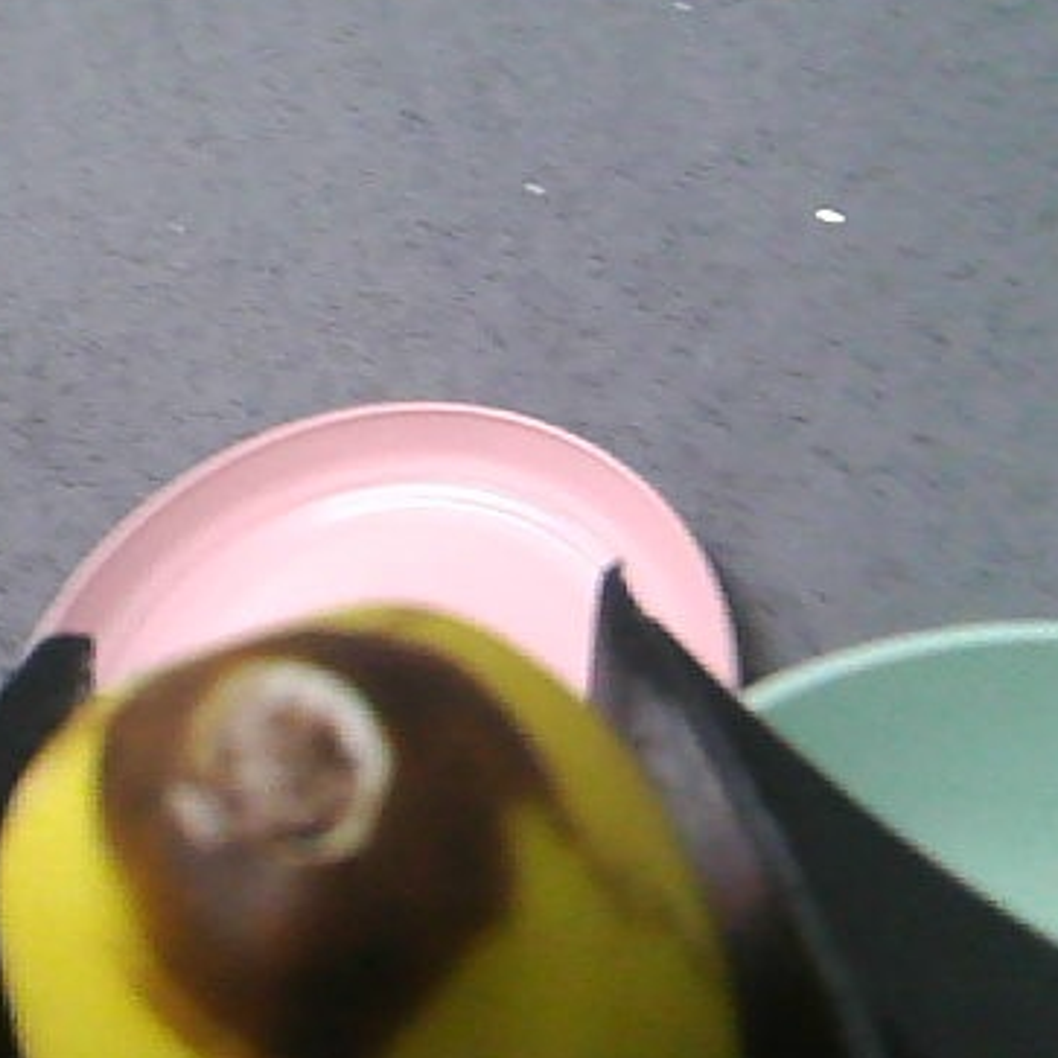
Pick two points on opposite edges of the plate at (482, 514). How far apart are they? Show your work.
Real size ≈ 17.6 cm
Edge pixels: (107, 541), (701, 548)
Size in pixels = √((701 − 107)² + (548 − 541)²) = 594 px
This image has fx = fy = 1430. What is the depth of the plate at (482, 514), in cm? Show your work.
Depth = focal length × real size / size in pixels = 1430 × 17.6 / 594 = 42.4 cm
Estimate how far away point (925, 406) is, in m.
0.424
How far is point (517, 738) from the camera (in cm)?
8.2
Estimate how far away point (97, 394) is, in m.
0.528
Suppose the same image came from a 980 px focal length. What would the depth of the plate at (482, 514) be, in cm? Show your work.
Depth = focal length × real size / size in pixels = 980 × 17.6 / 594 = 29.0 cm
